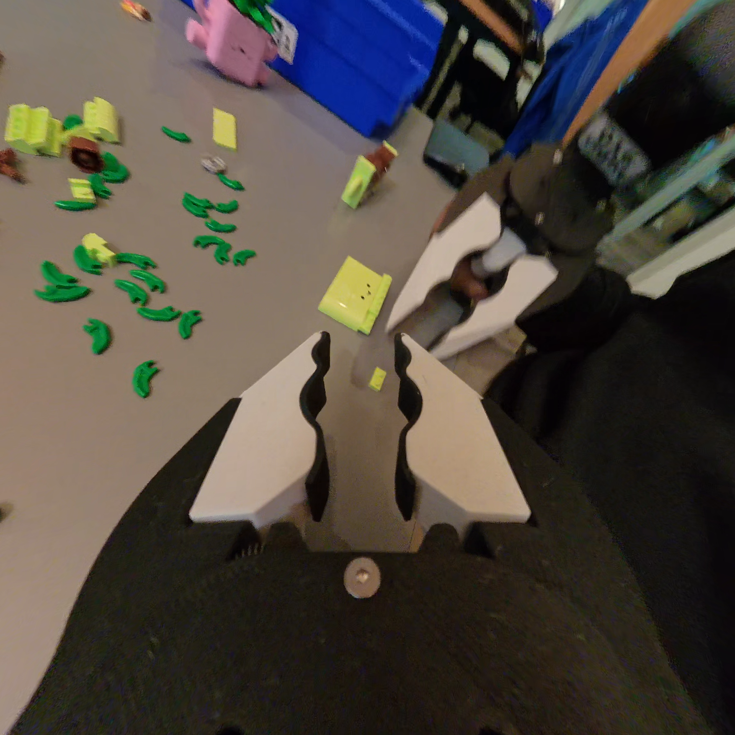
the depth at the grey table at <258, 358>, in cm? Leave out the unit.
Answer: 18.1
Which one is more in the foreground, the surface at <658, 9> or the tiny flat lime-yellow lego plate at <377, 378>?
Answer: tiny flat lime-yellow lego plate at <377, 378>
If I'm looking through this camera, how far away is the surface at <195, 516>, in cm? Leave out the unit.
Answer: 6.3
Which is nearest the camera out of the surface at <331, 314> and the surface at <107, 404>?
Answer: surface at <107, 404>
